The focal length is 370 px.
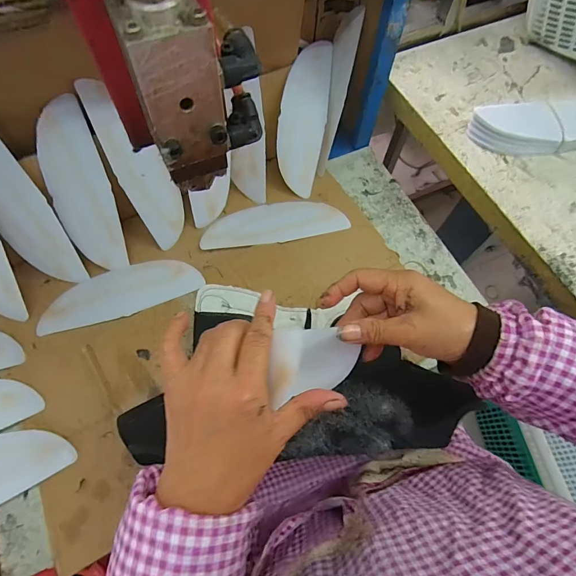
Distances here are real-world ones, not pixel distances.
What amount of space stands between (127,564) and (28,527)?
27.8cm

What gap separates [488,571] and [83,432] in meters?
0.415

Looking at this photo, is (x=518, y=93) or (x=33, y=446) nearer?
(x=33, y=446)

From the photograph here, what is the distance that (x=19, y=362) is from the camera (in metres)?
0.462

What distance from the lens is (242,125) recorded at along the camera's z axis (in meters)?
0.207

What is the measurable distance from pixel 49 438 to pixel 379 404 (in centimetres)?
38.4

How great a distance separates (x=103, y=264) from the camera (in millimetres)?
504

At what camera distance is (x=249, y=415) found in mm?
227

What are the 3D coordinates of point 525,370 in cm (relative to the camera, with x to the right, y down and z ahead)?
(16.2, 5.6, 25.3)

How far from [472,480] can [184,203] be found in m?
0.474

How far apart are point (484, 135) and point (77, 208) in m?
0.583

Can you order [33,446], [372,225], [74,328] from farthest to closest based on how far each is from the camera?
1. [372,225]
2. [74,328]
3. [33,446]

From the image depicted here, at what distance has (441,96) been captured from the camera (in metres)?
0.589

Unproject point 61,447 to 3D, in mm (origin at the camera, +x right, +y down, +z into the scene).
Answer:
(-260, 183, 417)

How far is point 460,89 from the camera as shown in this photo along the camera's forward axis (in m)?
0.598

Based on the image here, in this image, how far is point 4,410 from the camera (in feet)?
1.390

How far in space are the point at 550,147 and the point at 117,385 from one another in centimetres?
67.3

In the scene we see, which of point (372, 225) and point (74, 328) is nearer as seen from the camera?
point (74, 328)

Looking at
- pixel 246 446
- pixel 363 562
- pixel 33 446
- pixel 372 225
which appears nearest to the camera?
pixel 246 446

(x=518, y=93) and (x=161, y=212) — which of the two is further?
(x=518, y=93)

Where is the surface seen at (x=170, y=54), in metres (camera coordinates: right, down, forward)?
(-0.046, -0.092, 0.142)

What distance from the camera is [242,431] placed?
0.749 feet

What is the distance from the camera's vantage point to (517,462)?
896mm
